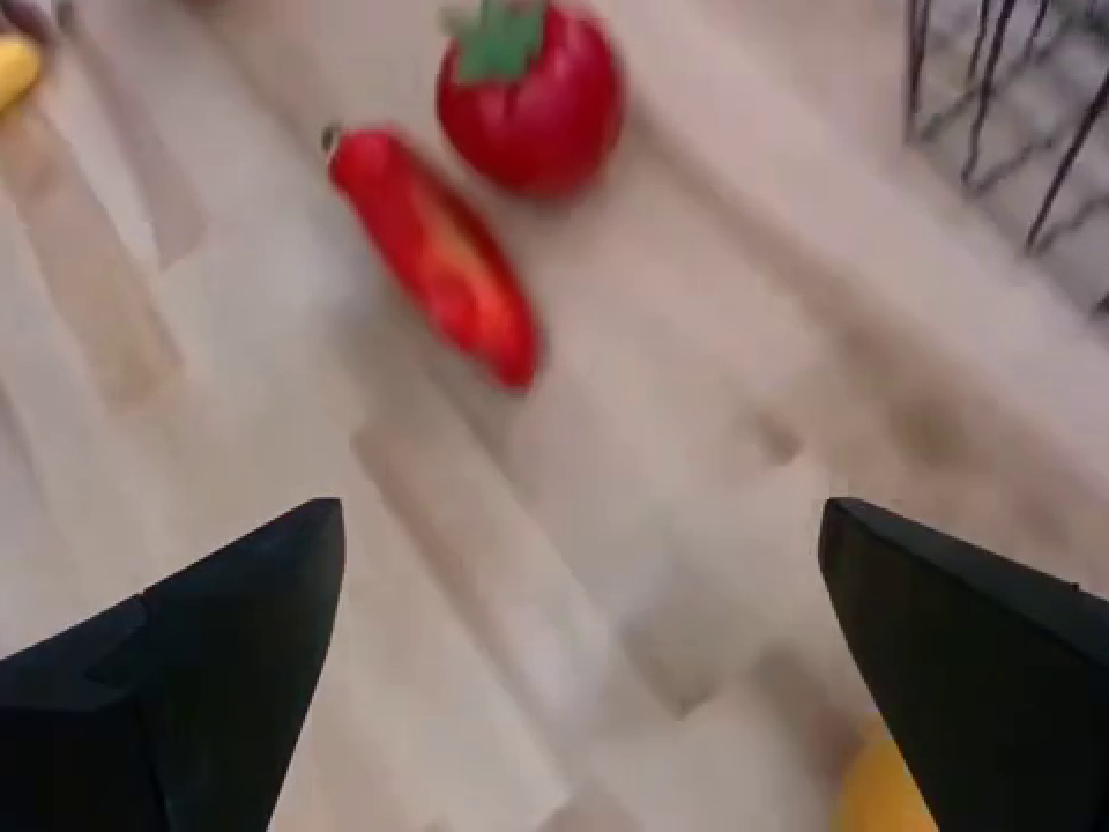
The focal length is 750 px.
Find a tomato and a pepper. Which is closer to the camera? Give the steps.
Tomato: at (534, 95), depth ≈ 24.8 cm
Pepper: at (444, 257), depth ≈ 27.2 cm
Comparison: 24.8 < 27.2
Closer: tomato
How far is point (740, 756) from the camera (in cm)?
23.4
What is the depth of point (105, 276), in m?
0.359
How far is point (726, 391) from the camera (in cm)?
26.5
